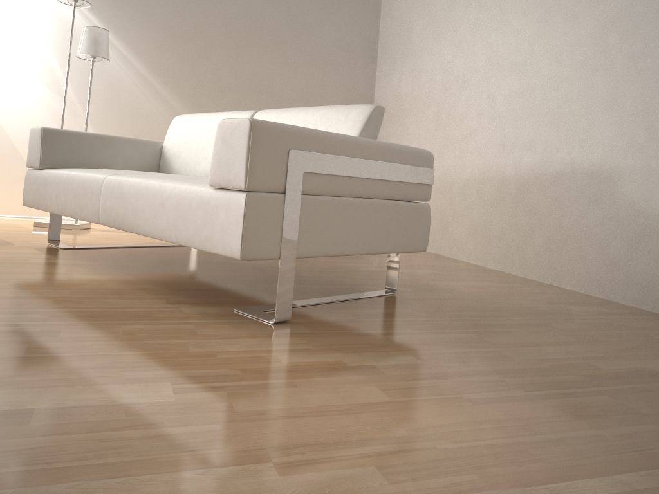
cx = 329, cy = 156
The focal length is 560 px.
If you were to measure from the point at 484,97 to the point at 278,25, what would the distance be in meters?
1.99

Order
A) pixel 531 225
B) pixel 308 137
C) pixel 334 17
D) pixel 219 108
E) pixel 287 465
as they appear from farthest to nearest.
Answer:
1. pixel 334 17
2. pixel 219 108
3. pixel 531 225
4. pixel 308 137
5. pixel 287 465

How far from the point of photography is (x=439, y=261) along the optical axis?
3429mm

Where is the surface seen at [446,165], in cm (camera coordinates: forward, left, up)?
(384, -80, -6)

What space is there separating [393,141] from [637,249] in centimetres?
241

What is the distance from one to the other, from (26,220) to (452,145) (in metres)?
2.94

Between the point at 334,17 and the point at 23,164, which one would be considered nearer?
the point at 23,164

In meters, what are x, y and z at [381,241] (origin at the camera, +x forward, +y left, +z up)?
(1.95, -0.18, -0.29)

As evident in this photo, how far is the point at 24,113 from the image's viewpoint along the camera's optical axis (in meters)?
4.05

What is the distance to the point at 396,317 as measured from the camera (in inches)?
71.8

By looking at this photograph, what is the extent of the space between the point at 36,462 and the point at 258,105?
3983 mm

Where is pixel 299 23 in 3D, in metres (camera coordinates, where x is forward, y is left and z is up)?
(4.80, 0.25, 1.14)

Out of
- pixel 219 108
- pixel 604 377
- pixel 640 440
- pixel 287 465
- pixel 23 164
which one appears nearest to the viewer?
pixel 287 465

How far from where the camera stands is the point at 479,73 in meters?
3.58

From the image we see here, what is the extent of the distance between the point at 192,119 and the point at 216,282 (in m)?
1.09

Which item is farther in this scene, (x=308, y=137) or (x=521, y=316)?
(x=521, y=316)

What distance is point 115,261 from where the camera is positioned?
247 cm

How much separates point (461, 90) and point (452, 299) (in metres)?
1.88

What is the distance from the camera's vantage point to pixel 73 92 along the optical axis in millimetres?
4166

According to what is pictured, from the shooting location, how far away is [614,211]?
2.52 m

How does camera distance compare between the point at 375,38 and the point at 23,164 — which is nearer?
the point at 23,164

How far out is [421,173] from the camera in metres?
2.10

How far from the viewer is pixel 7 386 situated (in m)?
1.02
